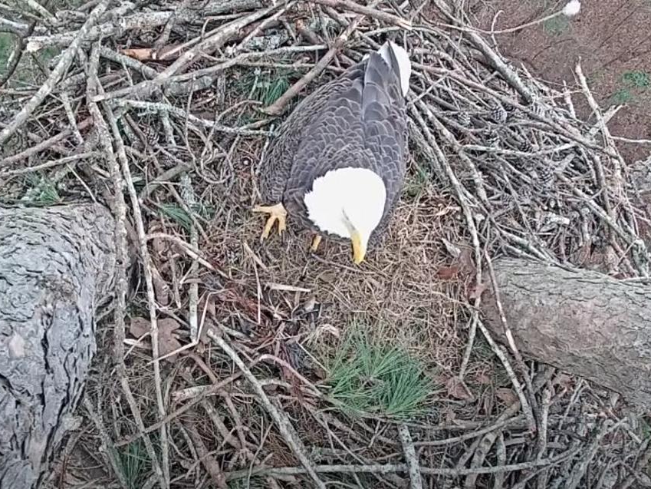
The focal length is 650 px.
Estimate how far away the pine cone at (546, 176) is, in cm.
278.7
